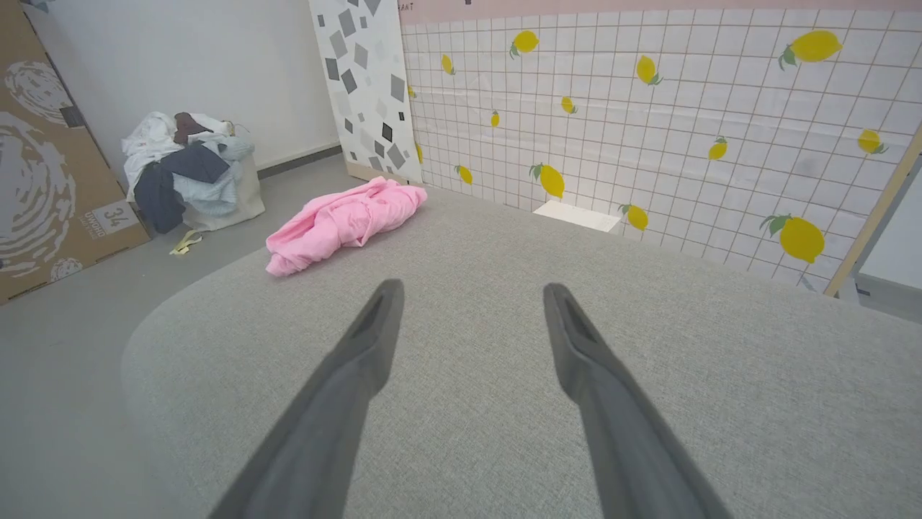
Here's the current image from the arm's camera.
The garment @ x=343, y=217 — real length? about 232 millimetres
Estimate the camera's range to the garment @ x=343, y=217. about 455 millimetres
